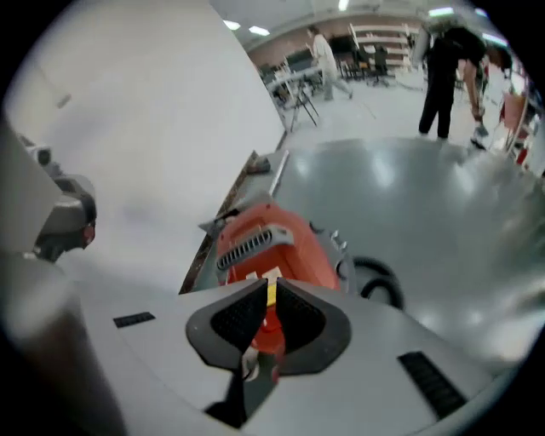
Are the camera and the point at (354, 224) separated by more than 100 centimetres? nope
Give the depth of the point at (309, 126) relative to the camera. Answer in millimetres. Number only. 1861
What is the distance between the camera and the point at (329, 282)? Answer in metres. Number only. 0.172
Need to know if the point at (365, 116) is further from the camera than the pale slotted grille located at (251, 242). yep
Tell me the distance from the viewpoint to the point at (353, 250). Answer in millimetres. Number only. 512
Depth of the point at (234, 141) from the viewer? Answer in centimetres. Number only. 107.4
